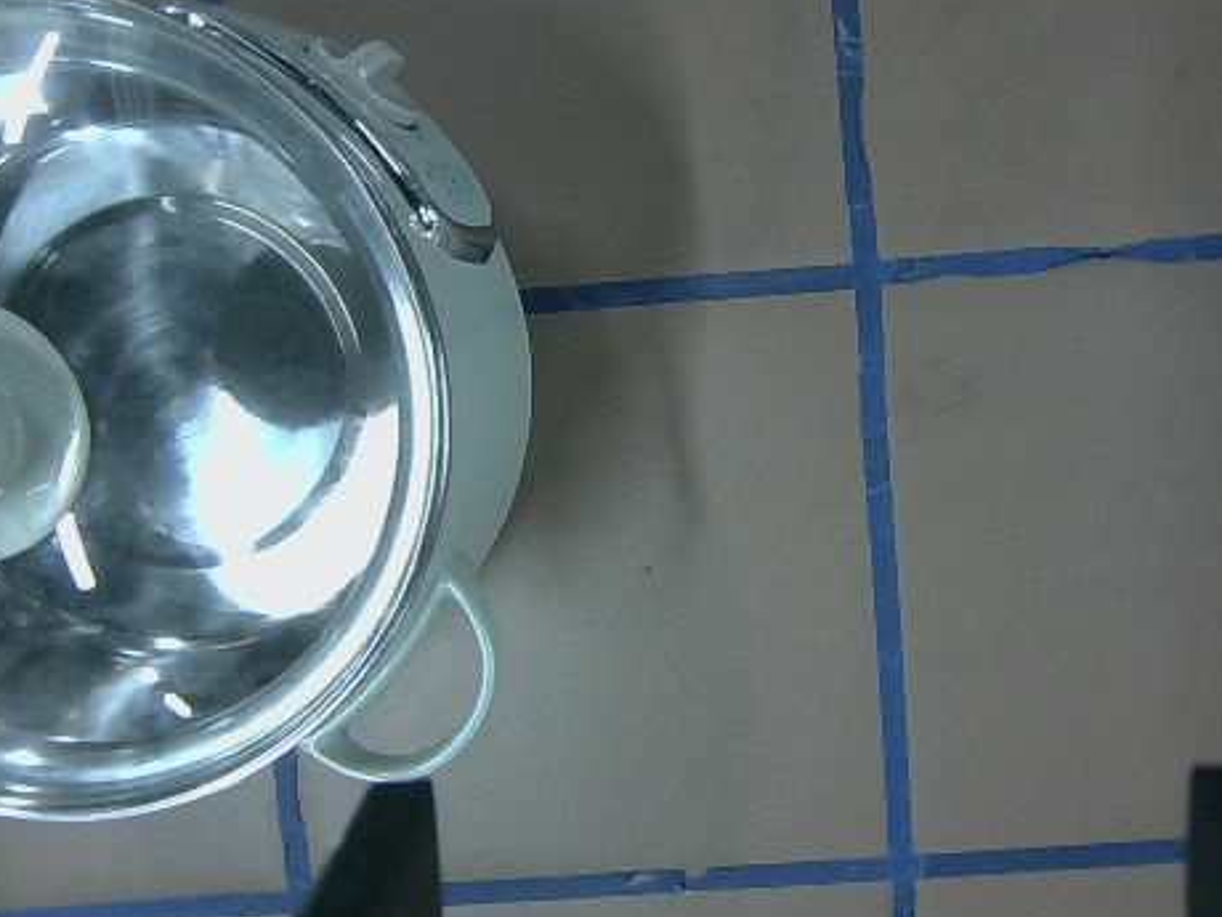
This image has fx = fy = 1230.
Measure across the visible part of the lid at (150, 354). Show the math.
True size ≈ 22.5 cm
Edges: (150, 11), (150, 804)
Apparent size = 804 - 11 = 793 px
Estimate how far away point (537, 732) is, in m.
0.490
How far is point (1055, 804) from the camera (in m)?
0.486
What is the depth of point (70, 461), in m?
0.314
